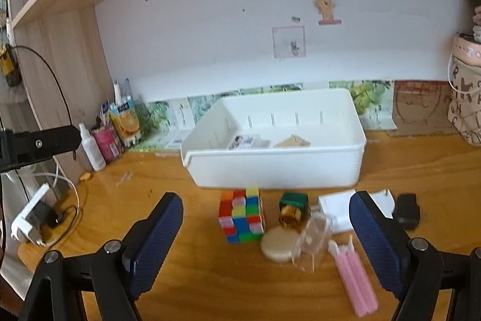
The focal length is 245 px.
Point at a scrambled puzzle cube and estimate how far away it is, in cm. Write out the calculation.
Location: (242, 214)
Edges: (217, 218), (262, 213)
Size in the image = sqrt((262 - 217)**2 + (218 - 213)**2) = 45 px
Real size ~ 5.7 cm
Distance from the camera = focal length * real size / size in the image = 245 * 5.7 / 45 = 31.0 cm
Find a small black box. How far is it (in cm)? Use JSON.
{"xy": [408, 211], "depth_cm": 28.1}
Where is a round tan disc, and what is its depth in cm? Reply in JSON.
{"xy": [279, 247], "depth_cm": 28.5}
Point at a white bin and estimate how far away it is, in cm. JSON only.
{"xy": [275, 169], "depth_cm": 38.0}
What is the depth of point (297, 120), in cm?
59.2
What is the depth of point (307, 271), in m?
0.261
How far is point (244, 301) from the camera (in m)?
0.235
